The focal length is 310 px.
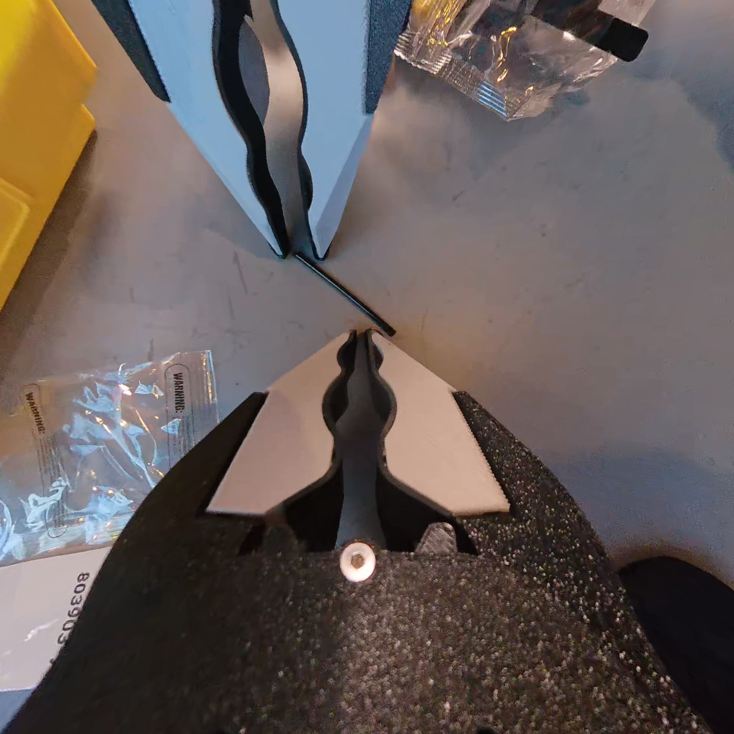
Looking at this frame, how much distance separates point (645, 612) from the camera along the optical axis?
13.8cm

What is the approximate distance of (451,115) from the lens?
168 millimetres

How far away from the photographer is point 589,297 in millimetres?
165

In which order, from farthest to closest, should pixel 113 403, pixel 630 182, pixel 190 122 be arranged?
pixel 630 182
pixel 113 403
pixel 190 122

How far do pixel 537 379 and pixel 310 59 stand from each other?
0.16 m

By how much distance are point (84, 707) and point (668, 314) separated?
24.7 cm

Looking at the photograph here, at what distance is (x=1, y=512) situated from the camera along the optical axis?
5.28 inches

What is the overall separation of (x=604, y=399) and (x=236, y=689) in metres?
0.19

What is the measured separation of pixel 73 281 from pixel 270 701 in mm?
187

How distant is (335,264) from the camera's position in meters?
0.16

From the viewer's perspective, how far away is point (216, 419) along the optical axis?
14.7 centimetres

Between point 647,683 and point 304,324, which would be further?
point 304,324

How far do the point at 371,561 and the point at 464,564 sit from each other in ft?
0.05

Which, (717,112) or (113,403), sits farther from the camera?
(717,112)

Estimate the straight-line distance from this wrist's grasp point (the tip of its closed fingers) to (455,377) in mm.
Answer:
50

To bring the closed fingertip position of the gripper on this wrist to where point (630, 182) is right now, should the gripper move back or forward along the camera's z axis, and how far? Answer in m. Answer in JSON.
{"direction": "forward", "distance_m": 0.019}

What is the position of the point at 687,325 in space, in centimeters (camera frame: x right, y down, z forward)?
(17.4, -2.3, 16.7)

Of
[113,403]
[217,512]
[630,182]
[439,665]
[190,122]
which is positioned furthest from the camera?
[630,182]

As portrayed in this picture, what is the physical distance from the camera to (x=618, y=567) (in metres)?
0.15

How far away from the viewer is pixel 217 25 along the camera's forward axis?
84 mm

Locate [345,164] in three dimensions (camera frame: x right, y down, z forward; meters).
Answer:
(-0.008, -0.073, 0.111)

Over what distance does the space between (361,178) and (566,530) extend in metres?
0.17

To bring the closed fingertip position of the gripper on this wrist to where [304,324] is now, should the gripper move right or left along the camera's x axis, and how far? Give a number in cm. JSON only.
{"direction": "left", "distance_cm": 3.1}

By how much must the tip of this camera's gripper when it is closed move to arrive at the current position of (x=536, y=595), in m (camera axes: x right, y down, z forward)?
(0.027, 0.050, -0.104)

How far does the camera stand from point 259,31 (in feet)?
0.54

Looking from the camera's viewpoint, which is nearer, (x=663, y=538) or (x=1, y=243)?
(x=1, y=243)

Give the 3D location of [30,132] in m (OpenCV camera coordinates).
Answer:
(-0.125, -0.087, 0.114)
